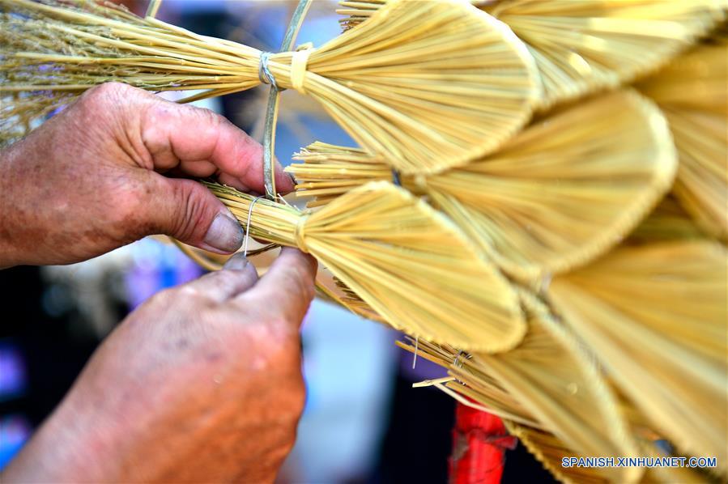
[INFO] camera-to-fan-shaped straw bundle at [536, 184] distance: 389mm
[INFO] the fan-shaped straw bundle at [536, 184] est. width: 80mm
